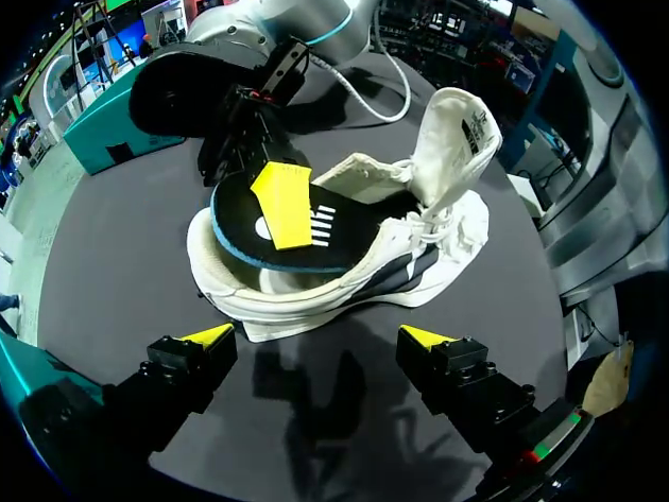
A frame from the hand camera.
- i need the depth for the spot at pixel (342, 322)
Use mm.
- The camera is 198 millimetres from the spot at pixel (342, 322).
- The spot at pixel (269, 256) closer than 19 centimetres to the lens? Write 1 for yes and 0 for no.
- 1
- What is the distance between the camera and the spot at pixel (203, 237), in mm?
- It's about 98 millimetres away.
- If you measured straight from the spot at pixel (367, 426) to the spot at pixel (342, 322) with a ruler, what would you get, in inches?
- My estimate is 4 inches.
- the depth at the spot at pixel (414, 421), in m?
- I'd estimate 0.16 metres.
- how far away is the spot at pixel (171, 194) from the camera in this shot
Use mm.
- I'd say 244 millimetres.
